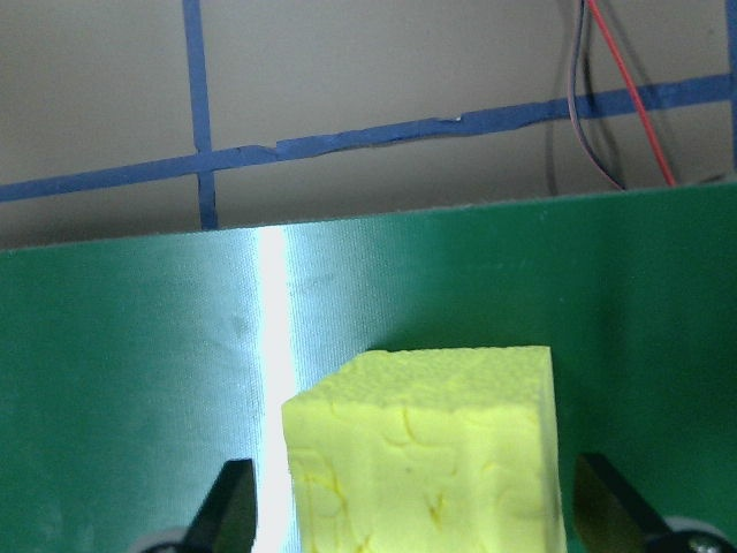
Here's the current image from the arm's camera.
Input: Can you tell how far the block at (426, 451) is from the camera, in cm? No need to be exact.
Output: 12 cm
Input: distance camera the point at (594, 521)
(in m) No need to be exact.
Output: 0.13 m
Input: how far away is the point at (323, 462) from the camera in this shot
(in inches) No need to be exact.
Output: 5 in
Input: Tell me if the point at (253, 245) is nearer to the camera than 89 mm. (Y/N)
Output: N
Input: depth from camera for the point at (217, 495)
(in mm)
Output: 125 mm
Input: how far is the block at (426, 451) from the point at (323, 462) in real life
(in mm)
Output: 27 mm
